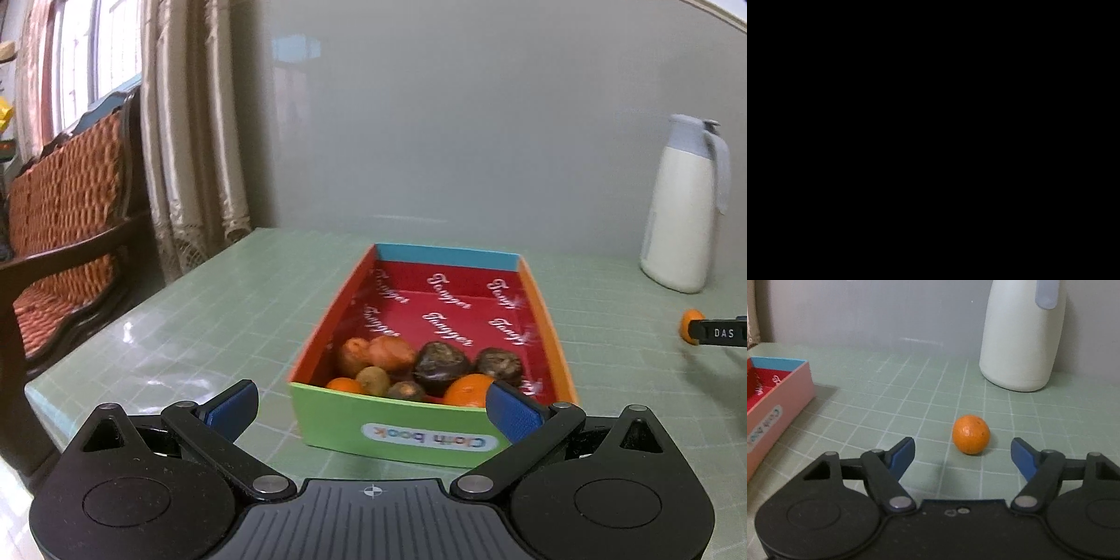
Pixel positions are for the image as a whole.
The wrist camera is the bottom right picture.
How broad is the small orange at (970, 434)?
a. 1.8 centimeters
b. 3.7 centimeters

b

